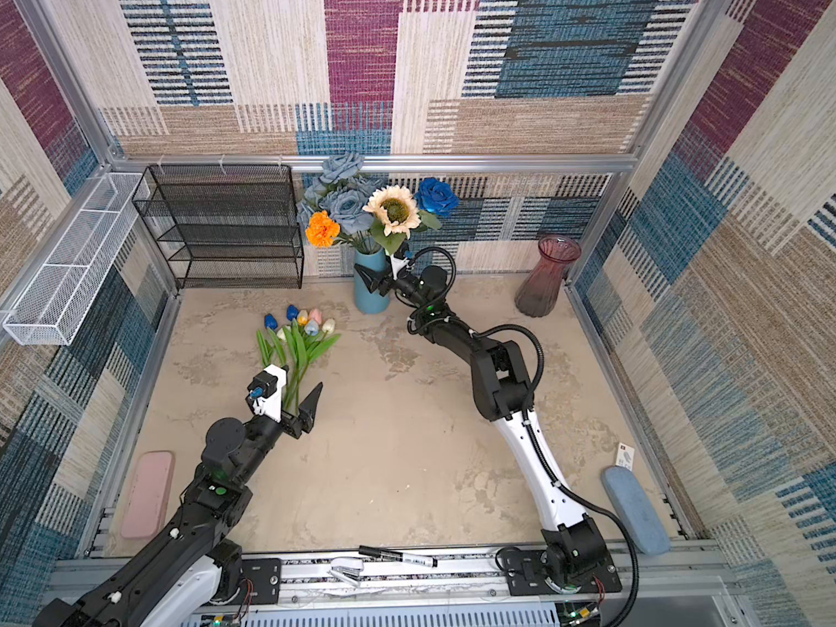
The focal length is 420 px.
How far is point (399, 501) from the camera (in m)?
0.841
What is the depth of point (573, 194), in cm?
108.4
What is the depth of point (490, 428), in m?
0.940
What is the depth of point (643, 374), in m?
0.985
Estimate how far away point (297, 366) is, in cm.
102.0
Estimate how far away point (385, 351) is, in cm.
107.9
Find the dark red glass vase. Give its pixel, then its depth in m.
(538, 295), 1.061 m
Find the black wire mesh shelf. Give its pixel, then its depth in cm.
(226, 225), 113.0 cm
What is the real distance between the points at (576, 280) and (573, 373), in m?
0.378
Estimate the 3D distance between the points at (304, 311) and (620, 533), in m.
0.830
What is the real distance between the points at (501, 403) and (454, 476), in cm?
22.8
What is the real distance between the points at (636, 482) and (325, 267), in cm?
91.3
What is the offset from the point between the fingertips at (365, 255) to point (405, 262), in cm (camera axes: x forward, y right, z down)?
-9.6, 9.0, 3.1
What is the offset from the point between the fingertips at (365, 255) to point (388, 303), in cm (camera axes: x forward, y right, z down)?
12.6, 6.7, 11.6
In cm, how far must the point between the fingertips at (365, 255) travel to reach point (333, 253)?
19.6
